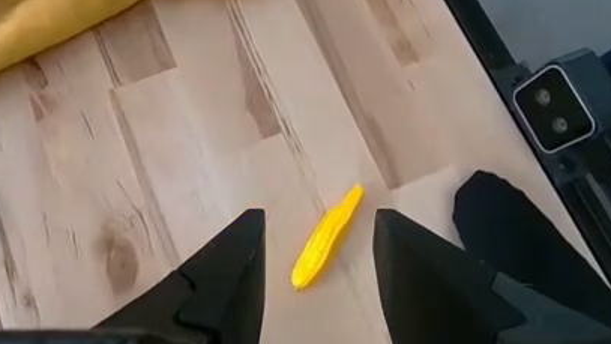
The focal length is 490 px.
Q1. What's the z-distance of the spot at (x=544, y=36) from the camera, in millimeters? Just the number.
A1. 1369

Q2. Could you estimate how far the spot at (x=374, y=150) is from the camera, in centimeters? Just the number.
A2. 30

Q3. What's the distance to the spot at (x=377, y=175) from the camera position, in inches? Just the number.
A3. 11

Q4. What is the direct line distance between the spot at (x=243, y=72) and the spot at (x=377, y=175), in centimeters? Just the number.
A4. 10

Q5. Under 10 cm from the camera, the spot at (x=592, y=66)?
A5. No

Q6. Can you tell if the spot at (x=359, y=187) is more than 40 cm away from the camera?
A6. No

